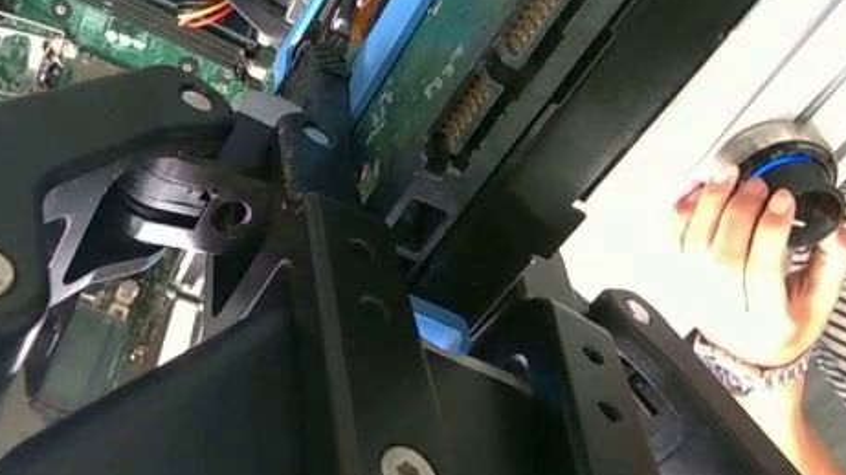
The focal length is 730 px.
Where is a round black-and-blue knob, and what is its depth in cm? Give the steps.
Position in the image: (784, 175)
Endpoints: (751, 127), (835, 226)
Apparent span = sqrt((835 - 751)**2 + (226 - 127)**2) = 130 px
True span ~ 7.4 cm
Distance = focal length * true span / apparent span = 730 * 7.4 / 130 = 41.6 cm
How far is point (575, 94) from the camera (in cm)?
9.9
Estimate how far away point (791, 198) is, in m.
0.409
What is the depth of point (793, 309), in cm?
45.7
